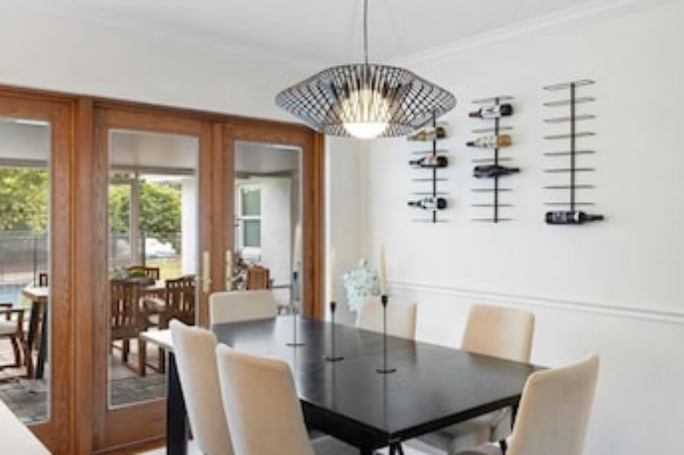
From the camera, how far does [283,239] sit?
15.1 ft

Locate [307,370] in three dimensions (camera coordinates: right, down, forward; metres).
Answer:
(-0.13, 0.57, 2.42)

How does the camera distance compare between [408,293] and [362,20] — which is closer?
[362,20]

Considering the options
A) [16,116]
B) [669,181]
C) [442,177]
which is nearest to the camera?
[669,181]

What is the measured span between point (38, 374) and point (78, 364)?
222 mm

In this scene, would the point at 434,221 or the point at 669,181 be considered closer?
the point at 669,181

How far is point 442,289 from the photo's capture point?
13.8 ft

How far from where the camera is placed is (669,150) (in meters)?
2.95

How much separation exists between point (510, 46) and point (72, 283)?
2.99 metres

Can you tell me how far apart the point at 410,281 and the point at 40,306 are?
7.80 ft

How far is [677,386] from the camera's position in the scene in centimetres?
290

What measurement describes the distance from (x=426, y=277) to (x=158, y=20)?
2384mm

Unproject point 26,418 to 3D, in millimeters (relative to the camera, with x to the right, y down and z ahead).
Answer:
(-1785, 1094, 3631)

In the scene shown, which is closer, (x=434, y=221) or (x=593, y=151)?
(x=593, y=151)

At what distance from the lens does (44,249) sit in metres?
3.65

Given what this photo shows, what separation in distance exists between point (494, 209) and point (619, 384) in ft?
4.25

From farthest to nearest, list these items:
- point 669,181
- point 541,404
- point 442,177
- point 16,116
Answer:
1. point 442,177
2. point 16,116
3. point 669,181
4. point 541,404

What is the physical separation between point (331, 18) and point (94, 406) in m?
2.69

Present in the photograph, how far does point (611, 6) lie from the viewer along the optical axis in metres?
3.14

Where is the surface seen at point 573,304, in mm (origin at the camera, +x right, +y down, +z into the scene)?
(1327, 443, 3369)

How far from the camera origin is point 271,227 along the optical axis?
4.54 m

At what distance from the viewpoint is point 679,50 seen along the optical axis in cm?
292

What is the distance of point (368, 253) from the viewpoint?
4.88m
